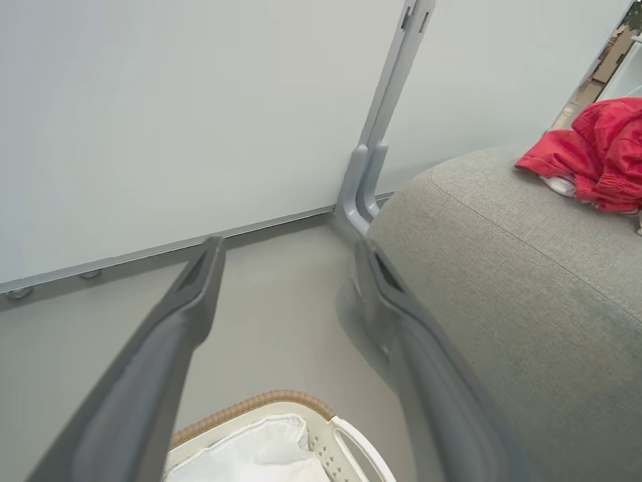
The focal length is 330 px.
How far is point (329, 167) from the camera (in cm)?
69.0
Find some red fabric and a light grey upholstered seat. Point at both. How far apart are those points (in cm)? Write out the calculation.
Red fabric: at (631, 152), depth: about 32.6 cm
Light grey upholstered seat: at (566, 300), depth: about 31.5 cm
Difference in the image plane: about 17.4 cm
Depth difference = 32.6 - 31.5 = 1.1 cm
Straight-line distance = sqrt(difference in the image plane^2 + depth difference^2) = sqrt(17.4^2 + 1.1^2) = 17.4 cm
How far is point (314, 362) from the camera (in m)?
0.538
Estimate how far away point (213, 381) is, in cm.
48.6
